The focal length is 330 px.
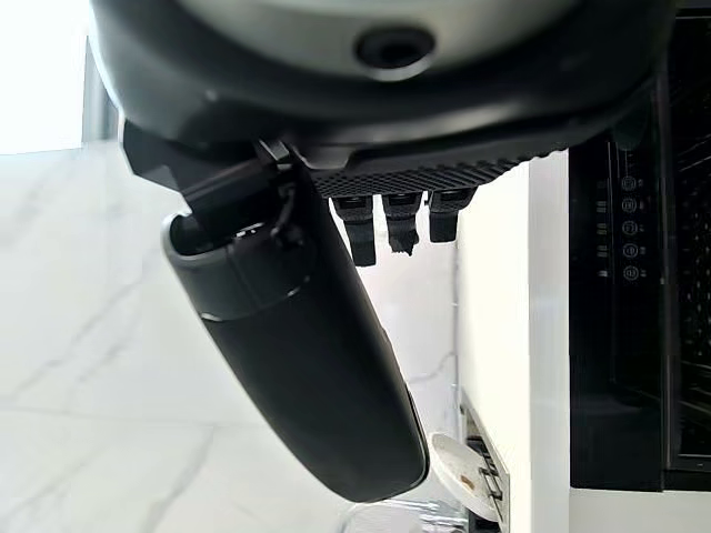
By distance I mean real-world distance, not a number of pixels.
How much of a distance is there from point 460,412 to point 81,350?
3.442ft

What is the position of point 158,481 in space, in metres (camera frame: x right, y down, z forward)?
(-0.538, 0.560, 0.905)

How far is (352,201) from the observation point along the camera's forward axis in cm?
11.5

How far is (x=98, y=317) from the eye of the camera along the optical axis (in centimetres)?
96.4

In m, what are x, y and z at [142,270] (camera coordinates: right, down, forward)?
(-0.614, -0.015, 0.962)

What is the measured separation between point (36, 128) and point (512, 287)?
56.98 inches

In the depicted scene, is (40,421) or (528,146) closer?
(528,146)

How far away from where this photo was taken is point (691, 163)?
35.4 cm

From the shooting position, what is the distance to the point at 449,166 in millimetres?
70

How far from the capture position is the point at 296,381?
7.4cm

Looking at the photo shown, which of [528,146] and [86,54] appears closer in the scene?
[528,146]

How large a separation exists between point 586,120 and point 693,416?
1.507 ft

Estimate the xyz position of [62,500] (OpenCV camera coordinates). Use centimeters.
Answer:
(-82.4, 63.2, 92.0)

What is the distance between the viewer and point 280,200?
0.206 feet

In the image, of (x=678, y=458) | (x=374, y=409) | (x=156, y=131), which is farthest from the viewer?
(x=678, y=458)

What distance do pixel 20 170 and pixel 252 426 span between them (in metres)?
1.068

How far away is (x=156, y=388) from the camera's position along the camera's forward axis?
0.929m

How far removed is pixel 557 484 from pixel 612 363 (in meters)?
0.138

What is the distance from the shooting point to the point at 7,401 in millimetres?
959

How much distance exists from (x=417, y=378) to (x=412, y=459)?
84.1 centimetres

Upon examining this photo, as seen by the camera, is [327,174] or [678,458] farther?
[678,458]

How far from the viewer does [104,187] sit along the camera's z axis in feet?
3.262

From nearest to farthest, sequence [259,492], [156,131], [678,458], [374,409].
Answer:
[156,131] < [374,409] < [678,458] < [259,492]
